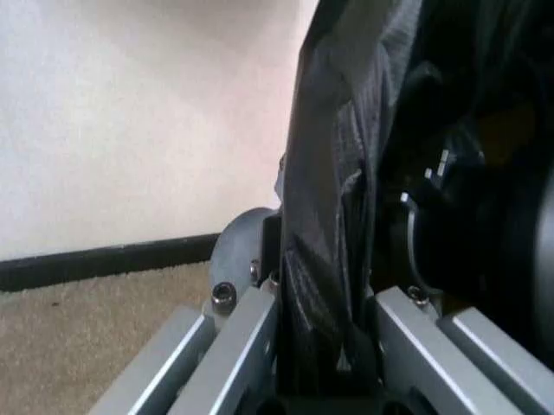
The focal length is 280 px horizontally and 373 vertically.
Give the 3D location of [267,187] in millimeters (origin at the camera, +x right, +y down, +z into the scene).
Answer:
(-15, -32, 529)

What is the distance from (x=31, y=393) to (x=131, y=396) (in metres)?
0.46

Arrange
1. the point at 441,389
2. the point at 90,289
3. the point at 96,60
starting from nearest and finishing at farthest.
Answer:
the point at 441,389
the point at 96,60
the point at 90,289

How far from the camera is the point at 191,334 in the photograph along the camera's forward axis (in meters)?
0.08

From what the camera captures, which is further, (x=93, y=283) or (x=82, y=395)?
(x=93, y=283)

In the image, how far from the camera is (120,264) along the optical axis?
491 mm

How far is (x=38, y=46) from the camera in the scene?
11.53 inches

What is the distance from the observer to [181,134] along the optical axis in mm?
410

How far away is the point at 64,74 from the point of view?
31.4 cm

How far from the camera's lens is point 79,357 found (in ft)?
1.36

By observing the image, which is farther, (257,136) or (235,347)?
(257,136)

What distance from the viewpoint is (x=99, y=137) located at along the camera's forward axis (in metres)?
0.37

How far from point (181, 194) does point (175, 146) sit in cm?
7.3

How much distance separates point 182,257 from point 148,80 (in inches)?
10.56

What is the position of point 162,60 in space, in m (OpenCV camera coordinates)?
(-0.139, -0.139, 0.345)

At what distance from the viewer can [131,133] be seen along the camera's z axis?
14.97 inches

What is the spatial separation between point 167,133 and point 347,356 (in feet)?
1.25
